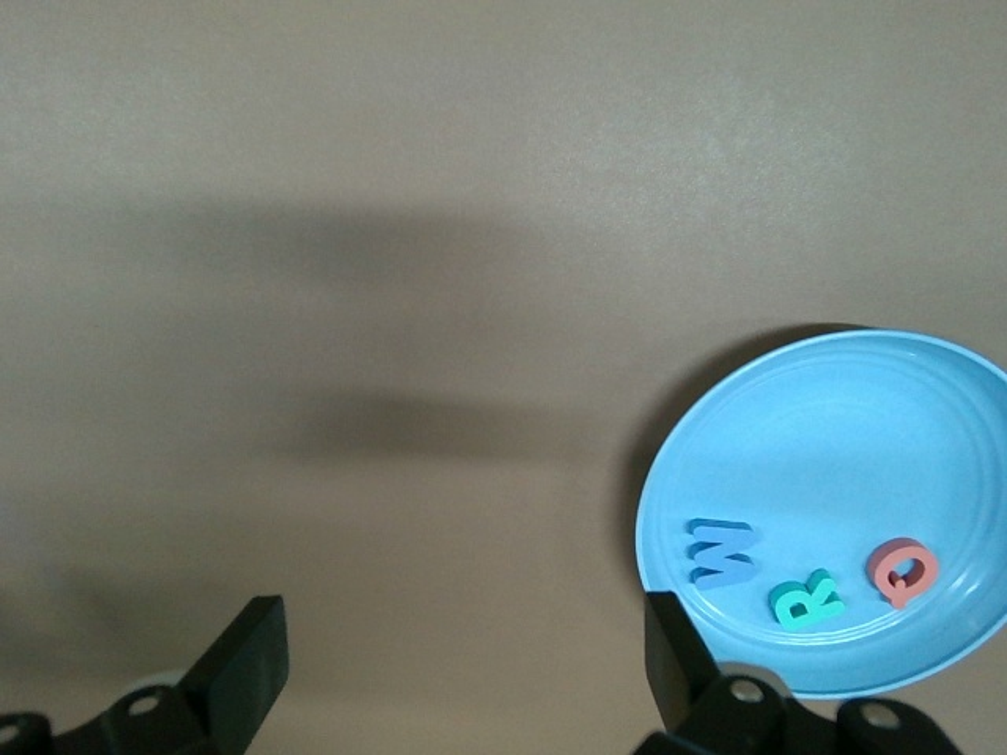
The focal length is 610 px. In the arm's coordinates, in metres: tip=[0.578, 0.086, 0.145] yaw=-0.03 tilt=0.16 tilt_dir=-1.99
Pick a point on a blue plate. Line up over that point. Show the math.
Blue plate: pixel (946, 409)
Where the gripper would land: (500, 421)
Offset right in the picture: about 0.213 m
Offset up in the picture: about 0.008 m
Picture right, in the arm's axes = (cos(yaw), sin(yaw)) = (cos(-0.03), sin(-0.03)) = (1.000, -0.030)
Picture up, in the arm's axes = (-sin(yaw), cos(yaw)) = (0.030, 1.000)
Move = offset right * picture right + offset up * picture up = 0.213 * (1.000, -0.030) + 0.008 * (0.030, 1.000) = (0.213, 0.002) m
New position = tip + move = (0.578, 0.086) + (0.213, 0.002) = (0.791, 0.088) m
Length of the move = sqrt(0.213^2 + 0.002^2) = 0.213 m
Lined up to begin with (within 0.02 m)? 0.213 >= 0.02, so no
